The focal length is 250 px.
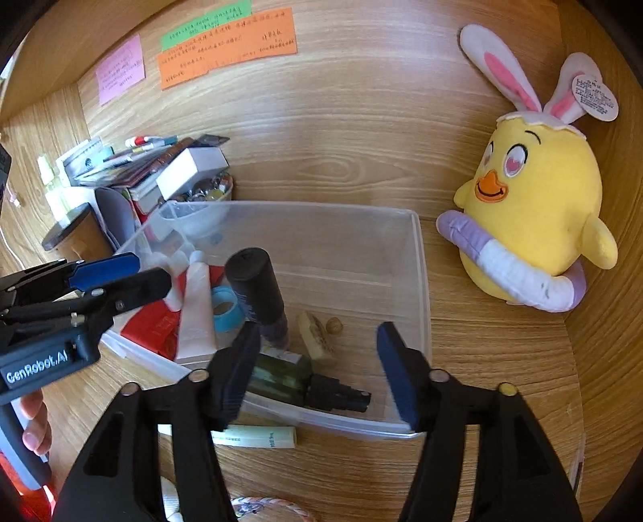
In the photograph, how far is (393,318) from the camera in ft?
0.663

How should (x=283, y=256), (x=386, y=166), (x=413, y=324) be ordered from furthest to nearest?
1. (x=386, y=166)
2. (x=283, y=256)
3. (x=413, y=324)

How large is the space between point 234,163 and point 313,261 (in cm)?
19.0

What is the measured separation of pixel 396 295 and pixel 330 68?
0.811 ft

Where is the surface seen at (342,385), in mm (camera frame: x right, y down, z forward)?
(16, 73, 140)

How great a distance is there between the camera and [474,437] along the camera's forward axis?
4.63 inches

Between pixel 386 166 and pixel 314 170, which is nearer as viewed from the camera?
pixel 386 166

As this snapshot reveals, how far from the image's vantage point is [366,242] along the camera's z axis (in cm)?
21.3

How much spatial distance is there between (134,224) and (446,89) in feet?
1.388

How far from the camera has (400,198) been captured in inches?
11.60

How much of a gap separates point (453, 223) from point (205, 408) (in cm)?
20.2

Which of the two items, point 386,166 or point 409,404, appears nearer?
point 409,404

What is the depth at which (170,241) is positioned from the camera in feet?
0.815

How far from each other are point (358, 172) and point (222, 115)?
0.640 ft

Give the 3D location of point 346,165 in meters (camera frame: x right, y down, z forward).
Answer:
(0.036, -0.123, 0.284)

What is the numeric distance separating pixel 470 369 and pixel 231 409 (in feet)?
0.580

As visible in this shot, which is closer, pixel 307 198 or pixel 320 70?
pixel 320 70

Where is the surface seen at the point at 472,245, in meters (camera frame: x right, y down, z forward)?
(0.112, -0.015, 0.154)

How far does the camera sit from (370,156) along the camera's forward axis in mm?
269

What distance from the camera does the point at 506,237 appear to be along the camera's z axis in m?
0.141

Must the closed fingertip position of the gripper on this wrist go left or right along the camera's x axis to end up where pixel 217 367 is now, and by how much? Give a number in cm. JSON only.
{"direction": "left", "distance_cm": 3.7}

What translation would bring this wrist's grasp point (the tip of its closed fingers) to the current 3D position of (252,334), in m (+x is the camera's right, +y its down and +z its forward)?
(-0.029, -0.007, -0.028)

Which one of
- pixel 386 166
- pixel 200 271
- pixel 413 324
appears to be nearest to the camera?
pixel 413 324

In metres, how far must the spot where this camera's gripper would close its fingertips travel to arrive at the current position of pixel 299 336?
0.071

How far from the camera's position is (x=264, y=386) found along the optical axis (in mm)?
131

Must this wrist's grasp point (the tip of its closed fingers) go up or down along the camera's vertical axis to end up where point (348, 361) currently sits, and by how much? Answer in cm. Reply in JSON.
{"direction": "down", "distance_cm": 3.6}

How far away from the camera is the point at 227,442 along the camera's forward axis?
4.96 inches
